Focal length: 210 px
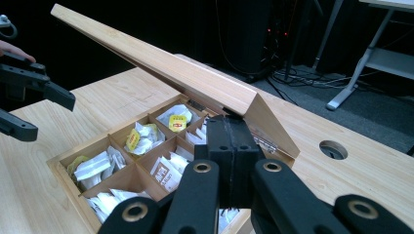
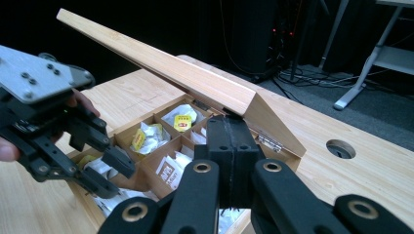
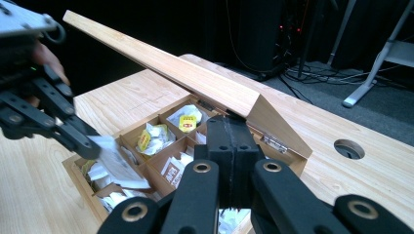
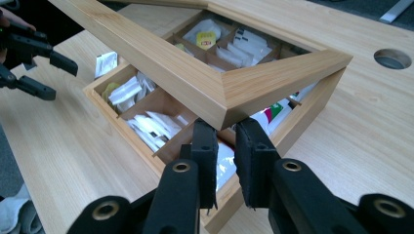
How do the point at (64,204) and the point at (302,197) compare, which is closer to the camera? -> The point at (302,197)
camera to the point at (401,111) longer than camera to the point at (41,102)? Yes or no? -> No
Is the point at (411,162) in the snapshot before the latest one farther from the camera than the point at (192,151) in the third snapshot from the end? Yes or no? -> Yes
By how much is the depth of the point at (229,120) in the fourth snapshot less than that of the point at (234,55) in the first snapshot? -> 5.9 feet
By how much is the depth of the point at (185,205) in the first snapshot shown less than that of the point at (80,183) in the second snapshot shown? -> 0.5 feet
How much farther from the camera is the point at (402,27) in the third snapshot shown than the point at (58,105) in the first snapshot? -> 3.3 feet
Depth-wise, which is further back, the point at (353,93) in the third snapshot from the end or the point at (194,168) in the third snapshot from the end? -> The point at (353,93) in the third snapshot from the end
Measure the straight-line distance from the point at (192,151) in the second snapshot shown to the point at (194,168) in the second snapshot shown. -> 0.8 feet
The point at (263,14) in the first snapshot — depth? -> 5.2 feet
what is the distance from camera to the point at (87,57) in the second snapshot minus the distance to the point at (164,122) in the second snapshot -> 2.5 feet
